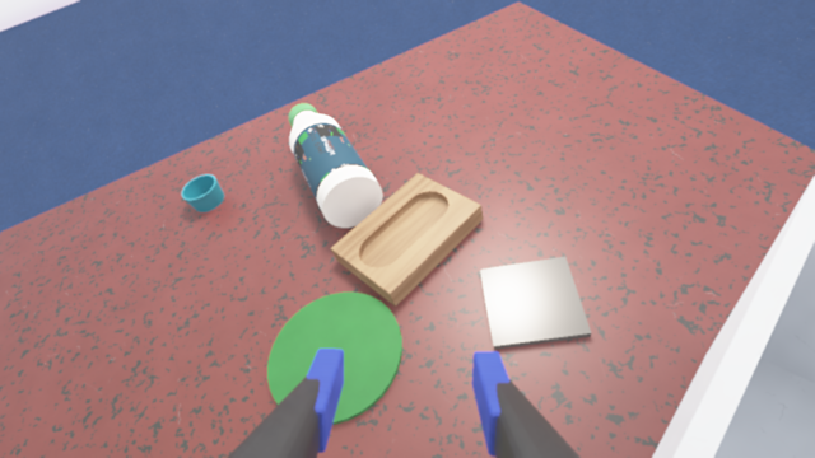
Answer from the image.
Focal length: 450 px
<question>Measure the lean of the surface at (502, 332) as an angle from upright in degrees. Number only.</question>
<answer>90</answer>
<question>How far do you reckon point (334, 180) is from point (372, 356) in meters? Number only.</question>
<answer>0.136</answer>
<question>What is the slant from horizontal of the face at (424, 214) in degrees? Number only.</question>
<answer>0</answer>
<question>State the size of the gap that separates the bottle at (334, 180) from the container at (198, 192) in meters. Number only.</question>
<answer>0.079</answer>
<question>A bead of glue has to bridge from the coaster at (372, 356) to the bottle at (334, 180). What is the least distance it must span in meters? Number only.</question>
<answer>0.062</answer>
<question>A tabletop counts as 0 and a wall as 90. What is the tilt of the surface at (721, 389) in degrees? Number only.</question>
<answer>0</answer>
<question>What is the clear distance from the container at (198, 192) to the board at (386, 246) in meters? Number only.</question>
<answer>0.156</answer>
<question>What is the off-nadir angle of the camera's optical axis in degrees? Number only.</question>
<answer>43</answer>
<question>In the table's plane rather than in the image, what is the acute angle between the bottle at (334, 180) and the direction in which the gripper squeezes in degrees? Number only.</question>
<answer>64</answer>
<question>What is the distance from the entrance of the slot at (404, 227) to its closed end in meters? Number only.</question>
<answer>0.007</answer>
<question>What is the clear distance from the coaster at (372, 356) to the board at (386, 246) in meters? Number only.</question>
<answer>0.005</answer>
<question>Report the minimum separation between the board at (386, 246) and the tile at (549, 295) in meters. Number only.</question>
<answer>0.031</answer>
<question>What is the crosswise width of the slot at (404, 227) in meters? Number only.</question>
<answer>0.034</answer>
